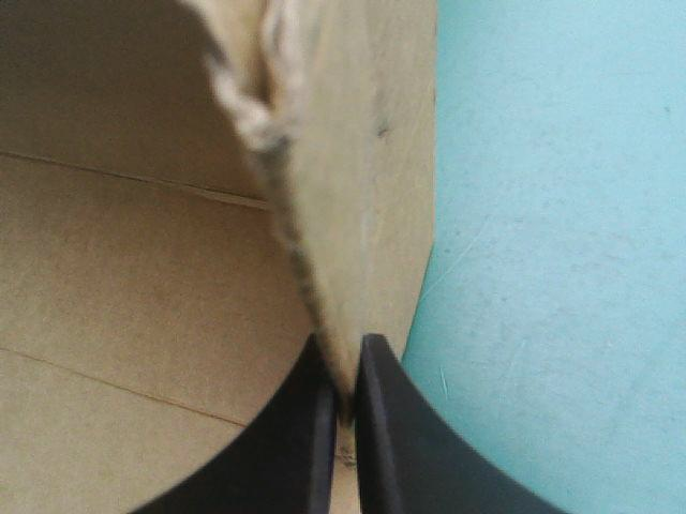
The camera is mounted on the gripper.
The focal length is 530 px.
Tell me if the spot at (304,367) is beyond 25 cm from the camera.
No.

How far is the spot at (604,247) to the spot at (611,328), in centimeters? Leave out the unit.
3.4

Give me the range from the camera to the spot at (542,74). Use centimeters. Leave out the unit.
25.7

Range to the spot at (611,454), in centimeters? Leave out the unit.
19.8

